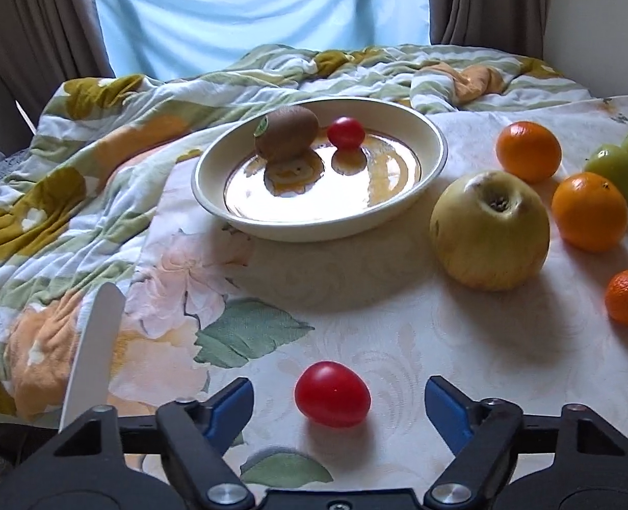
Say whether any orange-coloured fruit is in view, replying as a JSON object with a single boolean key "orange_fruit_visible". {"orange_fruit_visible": true}
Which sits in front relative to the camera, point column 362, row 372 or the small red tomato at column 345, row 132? point column 362, row 372
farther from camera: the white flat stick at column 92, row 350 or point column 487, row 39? Point column 487, row 39 lies farther out.
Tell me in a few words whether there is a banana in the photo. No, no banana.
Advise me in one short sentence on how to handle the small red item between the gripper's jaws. Close the jaws slowly and grip it lightly so its skin doesn't split.
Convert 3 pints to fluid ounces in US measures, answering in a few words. 48 US fluid ounces
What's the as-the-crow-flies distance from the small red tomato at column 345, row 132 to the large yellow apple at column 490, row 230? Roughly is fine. approx 0.17 m
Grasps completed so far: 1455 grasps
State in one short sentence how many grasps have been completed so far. So far, 1455 grasps have been completed.
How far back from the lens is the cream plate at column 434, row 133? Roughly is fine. Estimated at 0.27 m.
